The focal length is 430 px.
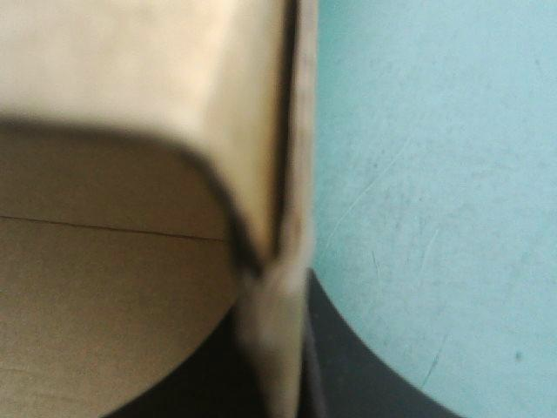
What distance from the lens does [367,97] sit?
0.841 feet

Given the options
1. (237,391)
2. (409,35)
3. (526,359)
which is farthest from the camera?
(409,35)

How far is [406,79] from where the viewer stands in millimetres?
258

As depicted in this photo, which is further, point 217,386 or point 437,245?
point 437,245

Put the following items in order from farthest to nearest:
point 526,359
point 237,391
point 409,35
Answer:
point 409,35 > point 526,359 > point 237,391

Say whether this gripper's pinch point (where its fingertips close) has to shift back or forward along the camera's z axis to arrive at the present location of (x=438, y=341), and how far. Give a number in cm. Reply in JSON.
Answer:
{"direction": "forward", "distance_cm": 8.0}

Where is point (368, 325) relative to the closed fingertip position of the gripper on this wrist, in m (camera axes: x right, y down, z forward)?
(0.043, 0.034, 0.087)

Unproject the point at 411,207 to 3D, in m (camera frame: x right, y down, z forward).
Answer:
(0.071, 0.010, 0.228)

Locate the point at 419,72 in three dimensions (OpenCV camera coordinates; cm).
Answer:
(8.5, -6.9, 25.8)

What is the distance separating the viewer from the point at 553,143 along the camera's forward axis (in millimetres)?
230

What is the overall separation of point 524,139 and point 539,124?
0.042ft

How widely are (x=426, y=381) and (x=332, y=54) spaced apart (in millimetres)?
191

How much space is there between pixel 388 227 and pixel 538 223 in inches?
2.85

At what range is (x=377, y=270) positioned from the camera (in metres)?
0.218

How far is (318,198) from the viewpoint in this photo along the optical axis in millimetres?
236

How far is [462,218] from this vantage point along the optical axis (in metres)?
0.222

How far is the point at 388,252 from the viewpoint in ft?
0.724

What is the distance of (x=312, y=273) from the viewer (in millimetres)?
220

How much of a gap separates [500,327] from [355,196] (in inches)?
3.62

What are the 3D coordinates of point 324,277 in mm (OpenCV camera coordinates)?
(24, 45, 220)

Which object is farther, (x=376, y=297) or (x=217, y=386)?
(x=376, y=297)

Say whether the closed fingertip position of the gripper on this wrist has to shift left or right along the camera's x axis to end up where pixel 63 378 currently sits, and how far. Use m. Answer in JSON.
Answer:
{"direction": "left", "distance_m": 0.100}

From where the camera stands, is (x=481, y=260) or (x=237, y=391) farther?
(x=481, y=260)

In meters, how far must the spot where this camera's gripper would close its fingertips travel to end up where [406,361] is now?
0.109

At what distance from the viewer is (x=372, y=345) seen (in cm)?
20.6

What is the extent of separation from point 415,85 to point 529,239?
0.104 meters

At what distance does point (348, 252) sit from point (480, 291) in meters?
0.065
